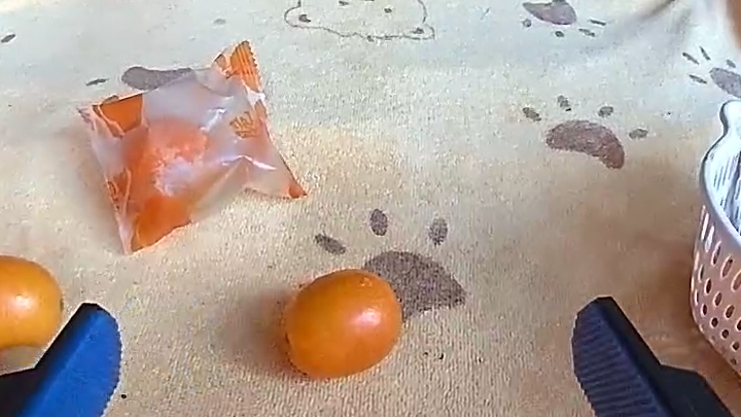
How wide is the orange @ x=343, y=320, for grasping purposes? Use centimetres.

4.1

